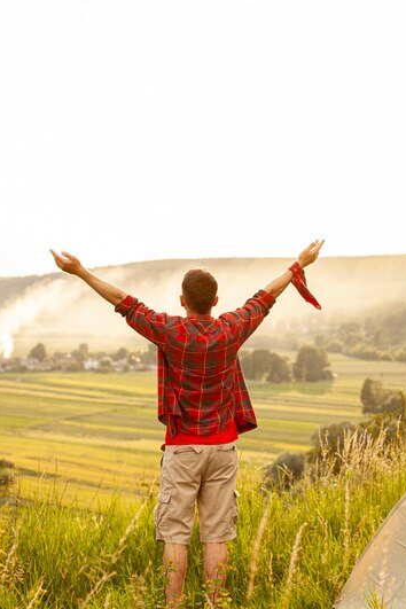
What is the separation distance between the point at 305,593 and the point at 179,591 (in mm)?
708

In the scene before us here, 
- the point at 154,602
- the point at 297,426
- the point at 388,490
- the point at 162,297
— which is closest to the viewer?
the point at 154,602

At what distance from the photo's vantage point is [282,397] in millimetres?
63247

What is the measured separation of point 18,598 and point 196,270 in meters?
2.23

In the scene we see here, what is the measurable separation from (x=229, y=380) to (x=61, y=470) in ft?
5.68

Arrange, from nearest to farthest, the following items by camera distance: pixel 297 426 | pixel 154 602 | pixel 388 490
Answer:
pixel 154 602
pixel 388 490
pixel 297 426

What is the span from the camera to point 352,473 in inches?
252

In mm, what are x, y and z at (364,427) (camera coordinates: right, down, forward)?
(1816, 1384, 9103)

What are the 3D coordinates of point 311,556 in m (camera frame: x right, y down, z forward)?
(0.67, 1.57, 5.02)

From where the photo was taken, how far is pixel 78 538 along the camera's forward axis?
17.5 ft

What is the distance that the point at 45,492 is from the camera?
5.90 m

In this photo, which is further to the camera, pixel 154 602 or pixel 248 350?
pixel 248 350

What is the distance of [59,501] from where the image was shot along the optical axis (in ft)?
19.1

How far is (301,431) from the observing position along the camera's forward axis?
57.6 m

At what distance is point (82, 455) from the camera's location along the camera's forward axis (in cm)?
5781

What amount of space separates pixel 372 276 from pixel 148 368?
22637mm

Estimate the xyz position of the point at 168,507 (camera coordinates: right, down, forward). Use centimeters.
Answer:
(-19, 109, 433)

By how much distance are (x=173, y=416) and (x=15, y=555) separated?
1336mm

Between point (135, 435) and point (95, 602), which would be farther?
point (135, 435)

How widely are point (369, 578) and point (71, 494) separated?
8.27 feet

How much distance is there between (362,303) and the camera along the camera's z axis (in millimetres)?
73490

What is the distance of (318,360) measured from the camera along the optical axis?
6508cm

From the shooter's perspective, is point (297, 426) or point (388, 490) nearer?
point (388, 490)
